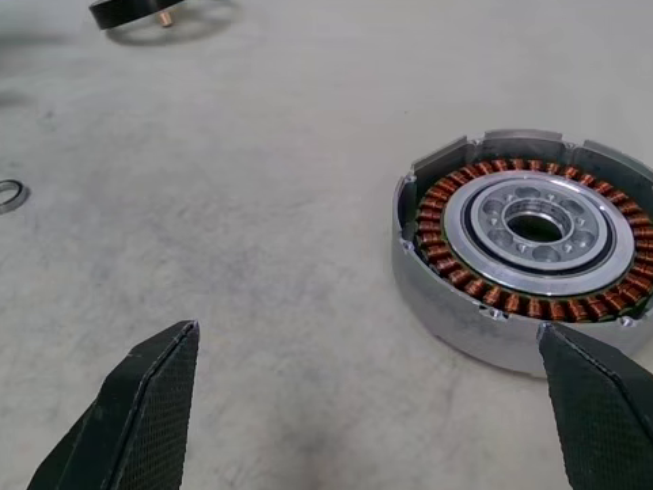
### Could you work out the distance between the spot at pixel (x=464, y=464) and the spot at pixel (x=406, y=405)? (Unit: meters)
0.022 meters.

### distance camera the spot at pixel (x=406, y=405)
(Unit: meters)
0.151 meters.

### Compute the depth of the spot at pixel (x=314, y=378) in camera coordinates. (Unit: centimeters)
15.8 centimeters.

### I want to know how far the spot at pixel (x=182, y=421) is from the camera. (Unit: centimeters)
9.3 centimeters.

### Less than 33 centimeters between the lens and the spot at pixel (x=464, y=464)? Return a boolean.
True

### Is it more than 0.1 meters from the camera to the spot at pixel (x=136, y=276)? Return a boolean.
True

